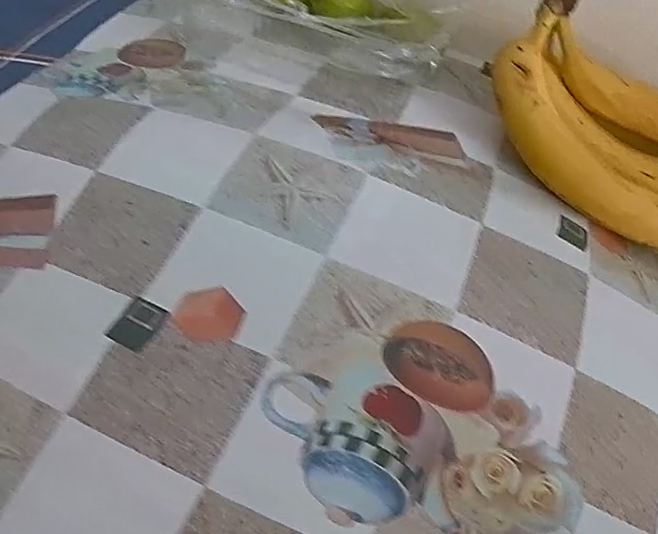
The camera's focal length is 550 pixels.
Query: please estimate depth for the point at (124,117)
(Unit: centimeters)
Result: 30.8
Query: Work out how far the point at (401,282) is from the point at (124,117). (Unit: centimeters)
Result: 18.9
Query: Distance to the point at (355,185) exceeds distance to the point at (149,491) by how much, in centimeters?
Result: 10.9
